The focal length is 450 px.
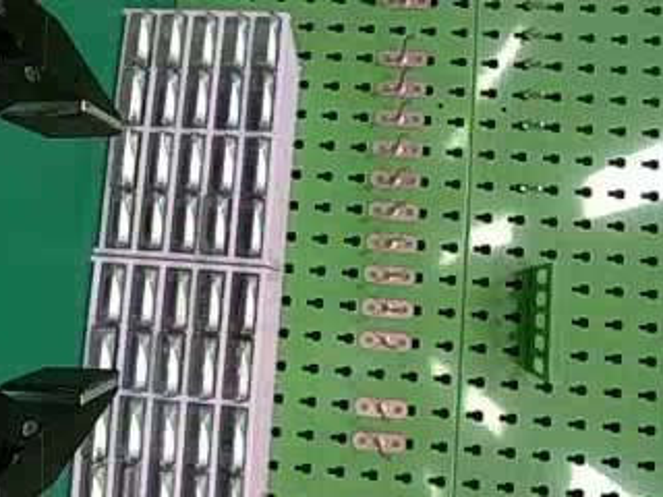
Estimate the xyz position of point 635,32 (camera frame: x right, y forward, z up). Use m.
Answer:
(0.473, 0.709, 0.338)

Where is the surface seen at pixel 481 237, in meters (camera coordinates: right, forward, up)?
(0.227, 0.685, 0.017)

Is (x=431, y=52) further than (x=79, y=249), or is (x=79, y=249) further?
(x=431, y=52)

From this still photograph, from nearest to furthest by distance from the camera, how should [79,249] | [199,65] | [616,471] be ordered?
[79,249]
[199,65]
[616,471]

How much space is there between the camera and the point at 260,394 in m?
0.56

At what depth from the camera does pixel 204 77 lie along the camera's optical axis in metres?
0.56

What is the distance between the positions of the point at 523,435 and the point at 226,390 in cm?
43.5

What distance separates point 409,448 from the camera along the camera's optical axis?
0.67 m

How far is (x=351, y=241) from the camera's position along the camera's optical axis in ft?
2.34

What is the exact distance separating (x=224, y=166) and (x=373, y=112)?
27.8cm

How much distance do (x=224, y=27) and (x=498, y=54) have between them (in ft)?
1.39

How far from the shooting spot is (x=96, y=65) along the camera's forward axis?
0.53 metres

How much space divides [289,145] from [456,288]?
13.02 inches

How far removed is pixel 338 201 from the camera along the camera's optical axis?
69.7 centimetres

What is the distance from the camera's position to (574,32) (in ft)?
2.34

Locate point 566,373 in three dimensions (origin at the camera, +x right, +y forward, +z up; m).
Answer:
(0.346, 0.664, -0.185)

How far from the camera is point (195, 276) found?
539 millimetres

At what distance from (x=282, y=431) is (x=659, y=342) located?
569 millimetres

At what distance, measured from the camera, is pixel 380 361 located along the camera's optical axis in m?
0.67

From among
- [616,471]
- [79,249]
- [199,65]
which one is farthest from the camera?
[616,471]

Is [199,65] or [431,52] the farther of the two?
[431,52]

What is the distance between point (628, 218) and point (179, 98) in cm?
66.7

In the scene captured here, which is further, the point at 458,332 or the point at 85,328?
the point at 458,332
